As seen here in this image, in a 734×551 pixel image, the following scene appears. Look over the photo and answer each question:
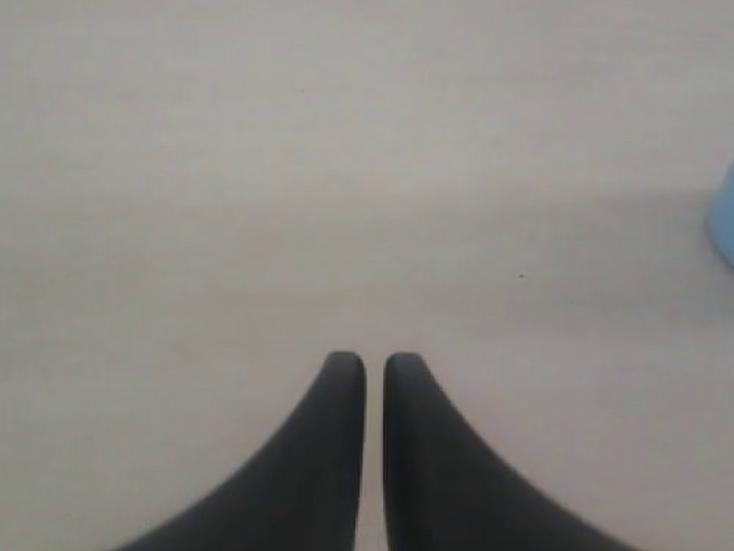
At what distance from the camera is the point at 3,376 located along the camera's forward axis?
12.04 inches

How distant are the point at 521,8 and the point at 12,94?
13.85 inches

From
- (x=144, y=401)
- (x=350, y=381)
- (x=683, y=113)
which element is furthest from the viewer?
(x=683, y=113)

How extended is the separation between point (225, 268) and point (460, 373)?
0.123 meters

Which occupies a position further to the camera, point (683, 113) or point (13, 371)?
point (683, 113)

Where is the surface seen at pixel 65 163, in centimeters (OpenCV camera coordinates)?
(-16.5, -6.1, 40.0)

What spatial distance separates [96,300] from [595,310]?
22.7 centimetres

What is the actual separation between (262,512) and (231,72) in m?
0.430

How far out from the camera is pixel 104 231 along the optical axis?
0.363 m

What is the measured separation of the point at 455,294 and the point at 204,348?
115 millimetres

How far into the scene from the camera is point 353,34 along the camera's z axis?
0.498 m

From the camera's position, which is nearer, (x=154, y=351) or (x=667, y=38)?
(x=154, y=351)

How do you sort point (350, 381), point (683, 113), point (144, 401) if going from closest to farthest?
1. point (350, 381)
2. point (144, 401)
3. point (683, 113)

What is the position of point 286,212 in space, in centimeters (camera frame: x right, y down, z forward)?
(-4.1, -3.3, 37.4)

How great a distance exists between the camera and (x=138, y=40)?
49.0 centimetres

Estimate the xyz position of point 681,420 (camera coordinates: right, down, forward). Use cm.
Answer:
(12.6, 5.8, 29.1)

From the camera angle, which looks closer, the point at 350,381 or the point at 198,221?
the point at 350,381

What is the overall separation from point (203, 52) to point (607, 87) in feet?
0.870

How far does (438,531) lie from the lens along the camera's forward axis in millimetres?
66

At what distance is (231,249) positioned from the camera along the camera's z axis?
1.166 feet

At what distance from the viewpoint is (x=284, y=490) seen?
0.074m

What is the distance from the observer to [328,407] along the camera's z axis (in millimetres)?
95

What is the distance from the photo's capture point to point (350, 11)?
0.521m
